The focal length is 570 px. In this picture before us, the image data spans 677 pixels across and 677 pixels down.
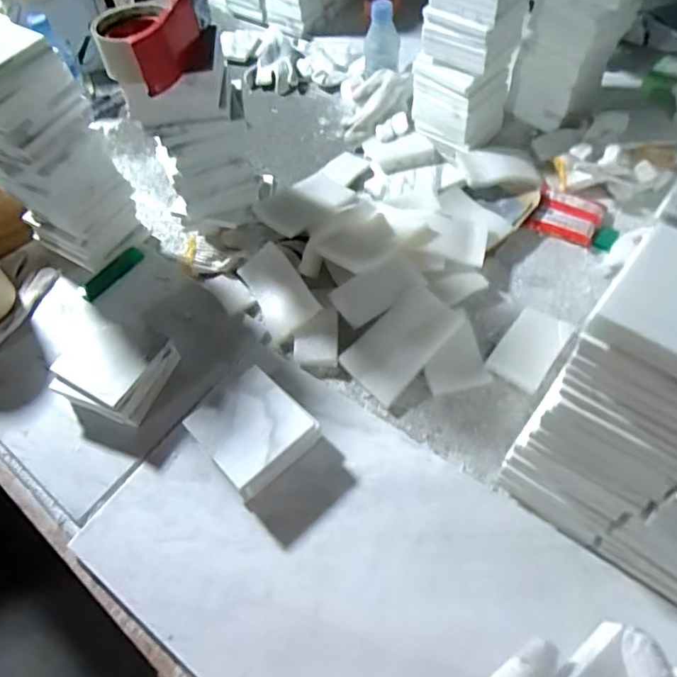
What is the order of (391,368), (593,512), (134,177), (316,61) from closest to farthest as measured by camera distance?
(593,512) → (391,368) → (134,177) → (316,61)

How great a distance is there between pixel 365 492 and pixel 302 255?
0.32m

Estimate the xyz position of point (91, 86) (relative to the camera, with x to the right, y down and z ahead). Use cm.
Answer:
(-43.6, -44.6, 97.7)

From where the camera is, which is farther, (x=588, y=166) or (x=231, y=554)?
(x=588, y=166)

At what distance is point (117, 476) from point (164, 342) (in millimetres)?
155

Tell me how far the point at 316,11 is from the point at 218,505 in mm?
895

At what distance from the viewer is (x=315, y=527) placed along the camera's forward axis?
582mm

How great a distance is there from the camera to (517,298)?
2.420 ft

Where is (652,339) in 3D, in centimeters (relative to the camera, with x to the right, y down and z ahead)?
(19.1, 0.1, 35.5)

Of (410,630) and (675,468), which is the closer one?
(675,468)

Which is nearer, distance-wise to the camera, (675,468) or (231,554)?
(675,468)

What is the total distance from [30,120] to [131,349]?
25.8cm

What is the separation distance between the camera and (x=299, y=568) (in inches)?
22.06

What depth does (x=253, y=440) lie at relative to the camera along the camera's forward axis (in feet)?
1.91

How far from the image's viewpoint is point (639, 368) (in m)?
0.38

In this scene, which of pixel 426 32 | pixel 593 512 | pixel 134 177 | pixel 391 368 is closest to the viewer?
pixel 593 512

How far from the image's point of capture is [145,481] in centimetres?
61.2

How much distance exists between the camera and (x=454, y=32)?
743 millimetres

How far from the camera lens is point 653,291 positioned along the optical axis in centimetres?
37.0

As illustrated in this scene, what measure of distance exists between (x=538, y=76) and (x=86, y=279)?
0.71 metres

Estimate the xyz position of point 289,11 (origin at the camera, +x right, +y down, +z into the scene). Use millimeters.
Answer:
(-91, -602, 1030)

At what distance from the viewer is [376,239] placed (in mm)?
743

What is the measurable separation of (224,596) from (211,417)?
174 mm
